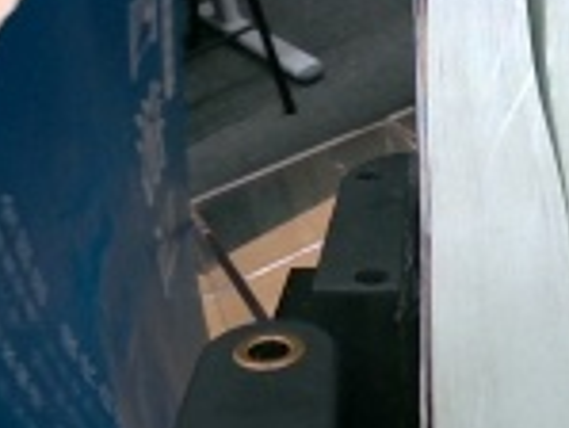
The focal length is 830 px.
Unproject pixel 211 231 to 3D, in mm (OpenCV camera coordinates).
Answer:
(-23, 6, 288)

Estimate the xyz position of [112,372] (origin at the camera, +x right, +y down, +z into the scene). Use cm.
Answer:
(-3.0, 2.9, 15.8)

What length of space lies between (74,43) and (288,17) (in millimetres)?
2114

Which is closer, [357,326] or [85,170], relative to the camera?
[357,326]

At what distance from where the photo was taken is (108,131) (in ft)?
0.557

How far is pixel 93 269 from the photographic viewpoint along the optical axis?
15.3cm

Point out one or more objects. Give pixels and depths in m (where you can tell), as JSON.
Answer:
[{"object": "upright book", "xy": [559, 361]}, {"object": "blue-covered book", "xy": [51, 227], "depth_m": 0.131}]

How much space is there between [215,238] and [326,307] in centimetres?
20.9

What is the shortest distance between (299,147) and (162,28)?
1529 millimetres

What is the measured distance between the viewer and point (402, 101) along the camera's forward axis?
178.9cm

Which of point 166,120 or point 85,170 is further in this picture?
point 166,120

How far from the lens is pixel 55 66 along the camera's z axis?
136mm

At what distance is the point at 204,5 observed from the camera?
7.109ft

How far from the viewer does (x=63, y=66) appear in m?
0.140

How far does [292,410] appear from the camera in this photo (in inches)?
2.62

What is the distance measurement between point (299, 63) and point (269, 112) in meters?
0.162

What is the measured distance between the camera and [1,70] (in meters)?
0.114
